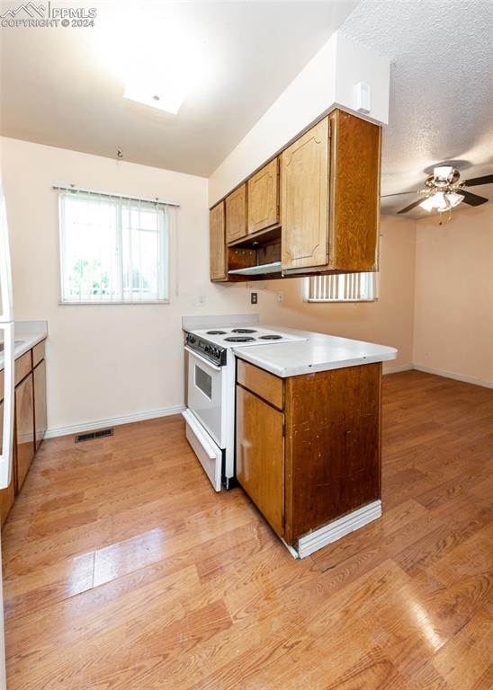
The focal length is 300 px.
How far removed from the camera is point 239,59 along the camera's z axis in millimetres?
1562

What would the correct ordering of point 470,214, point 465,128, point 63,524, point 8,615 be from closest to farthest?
point 8,615 → point 63,524 → point 465,128 → point 470,214

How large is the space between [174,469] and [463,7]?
2.89 m

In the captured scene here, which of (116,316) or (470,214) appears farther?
(470,214)

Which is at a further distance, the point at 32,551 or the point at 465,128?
the point at 465,128

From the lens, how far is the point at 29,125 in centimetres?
213

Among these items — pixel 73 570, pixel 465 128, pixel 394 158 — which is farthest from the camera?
pixel 394 158

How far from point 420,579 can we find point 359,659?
1.59ft

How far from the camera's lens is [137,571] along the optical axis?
1.35m

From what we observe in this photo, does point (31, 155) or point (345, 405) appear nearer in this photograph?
point (345, 405)

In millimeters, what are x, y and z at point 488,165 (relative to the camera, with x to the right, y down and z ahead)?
(2244, -1661, 2754)

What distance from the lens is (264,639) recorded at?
1.09 m

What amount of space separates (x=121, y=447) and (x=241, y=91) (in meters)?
2.64

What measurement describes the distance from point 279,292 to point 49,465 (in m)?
2.69

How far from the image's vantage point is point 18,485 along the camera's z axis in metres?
1.74

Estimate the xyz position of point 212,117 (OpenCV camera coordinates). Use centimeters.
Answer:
(-23, -155, 202)

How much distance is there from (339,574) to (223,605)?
0.53m

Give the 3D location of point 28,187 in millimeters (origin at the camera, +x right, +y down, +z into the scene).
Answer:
(-1739, -1258, 2371)

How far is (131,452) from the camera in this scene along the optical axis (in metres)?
2.36

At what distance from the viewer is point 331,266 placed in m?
1.50

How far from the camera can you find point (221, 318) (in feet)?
10.3

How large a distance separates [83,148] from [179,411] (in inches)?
98.1

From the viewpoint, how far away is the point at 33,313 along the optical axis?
246 centimetres
